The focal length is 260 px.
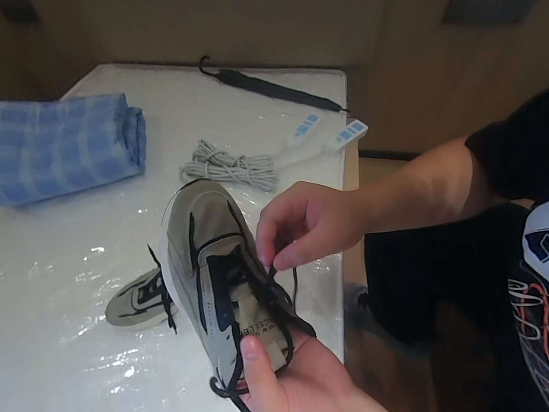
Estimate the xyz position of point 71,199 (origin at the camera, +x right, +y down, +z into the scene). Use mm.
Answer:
(-566, -18, 721)

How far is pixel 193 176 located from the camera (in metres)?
0.73

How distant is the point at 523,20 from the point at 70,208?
147.3 cm

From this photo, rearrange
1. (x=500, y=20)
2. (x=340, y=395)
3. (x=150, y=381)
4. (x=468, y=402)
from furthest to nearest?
(x=500, y=20)
(x=150, y=381)
(x=468, y=402)
(x=340, y=395)

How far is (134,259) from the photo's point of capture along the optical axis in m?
0.64

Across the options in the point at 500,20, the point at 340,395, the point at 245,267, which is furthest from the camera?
the point at 500,20

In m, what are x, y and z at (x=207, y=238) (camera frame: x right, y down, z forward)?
(-0.069, 0.034, 0.265)

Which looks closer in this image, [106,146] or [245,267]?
[245,267]

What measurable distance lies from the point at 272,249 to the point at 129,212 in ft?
2.07

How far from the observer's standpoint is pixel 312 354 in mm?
242

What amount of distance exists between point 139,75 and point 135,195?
0.63 meters

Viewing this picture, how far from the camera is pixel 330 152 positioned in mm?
785

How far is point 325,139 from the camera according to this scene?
800 millimetres

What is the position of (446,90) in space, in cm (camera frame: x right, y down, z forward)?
(73.1, -49.2, 109.8)

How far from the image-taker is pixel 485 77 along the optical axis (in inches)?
40.21

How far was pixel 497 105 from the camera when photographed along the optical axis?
44.38 inches

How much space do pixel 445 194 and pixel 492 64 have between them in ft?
3.43

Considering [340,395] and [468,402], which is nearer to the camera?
[340,395]

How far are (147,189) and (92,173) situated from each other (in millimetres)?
135

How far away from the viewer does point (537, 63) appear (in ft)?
3.11

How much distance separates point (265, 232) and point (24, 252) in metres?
0.74

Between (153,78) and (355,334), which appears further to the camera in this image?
(153,78)

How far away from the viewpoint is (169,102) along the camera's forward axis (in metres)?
0.95
